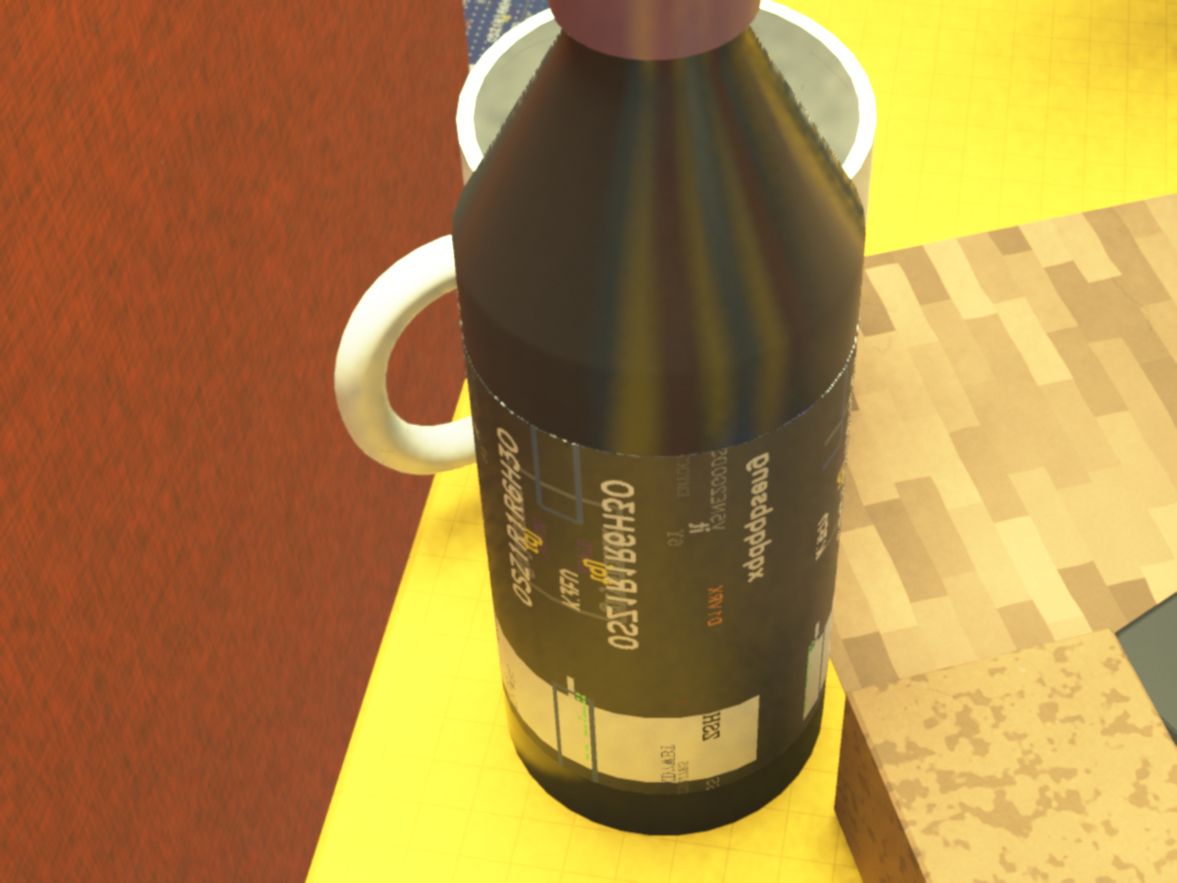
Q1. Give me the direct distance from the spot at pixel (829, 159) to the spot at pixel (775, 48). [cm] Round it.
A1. 12

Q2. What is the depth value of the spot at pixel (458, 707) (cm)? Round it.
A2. 41

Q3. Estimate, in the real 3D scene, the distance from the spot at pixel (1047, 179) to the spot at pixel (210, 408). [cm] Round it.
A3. 61

